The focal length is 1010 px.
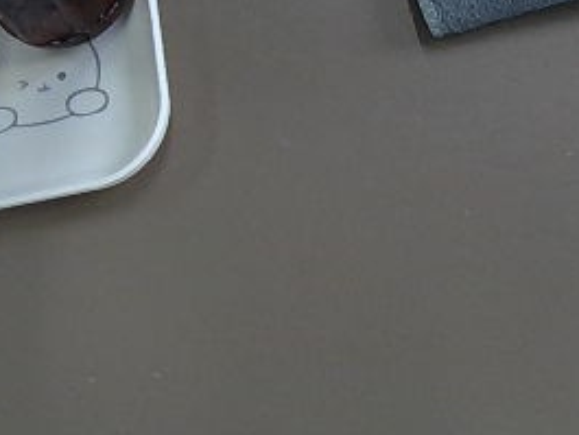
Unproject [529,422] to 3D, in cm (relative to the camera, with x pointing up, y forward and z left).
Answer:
(-7.8, 37.7, -9.1)

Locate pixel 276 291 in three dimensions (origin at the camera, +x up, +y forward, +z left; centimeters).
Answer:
(-3.0, 41.1, 0.5)

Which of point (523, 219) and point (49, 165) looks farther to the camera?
point (49, 165)

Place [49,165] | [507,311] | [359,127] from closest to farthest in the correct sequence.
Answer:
[507,311] → [359,127] → [49,165]

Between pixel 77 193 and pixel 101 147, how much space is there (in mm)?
22

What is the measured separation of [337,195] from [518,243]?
0.08 metres

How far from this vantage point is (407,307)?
0.40 metres

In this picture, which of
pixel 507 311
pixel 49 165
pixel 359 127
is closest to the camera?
pixel 507 311

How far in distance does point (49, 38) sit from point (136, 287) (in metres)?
0.11

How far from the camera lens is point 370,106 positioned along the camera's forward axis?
417 millimetres

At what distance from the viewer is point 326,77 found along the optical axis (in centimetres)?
42.4

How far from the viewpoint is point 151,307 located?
0.42 metres

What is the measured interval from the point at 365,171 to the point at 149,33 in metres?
0.11

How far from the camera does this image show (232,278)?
0.42m

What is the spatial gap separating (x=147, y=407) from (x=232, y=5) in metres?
0.17

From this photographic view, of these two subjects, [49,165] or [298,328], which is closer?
[298,328]

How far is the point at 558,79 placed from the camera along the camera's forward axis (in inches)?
15.75

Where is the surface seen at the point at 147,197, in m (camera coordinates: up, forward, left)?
(0.008, 0.432, 0.058)

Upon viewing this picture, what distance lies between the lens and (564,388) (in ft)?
1.24

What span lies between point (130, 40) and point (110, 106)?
0.03 meters

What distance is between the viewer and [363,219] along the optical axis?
1.339ft

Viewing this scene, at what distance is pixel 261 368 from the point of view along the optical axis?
40.7cm

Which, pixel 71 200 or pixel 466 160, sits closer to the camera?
pixel 466 160
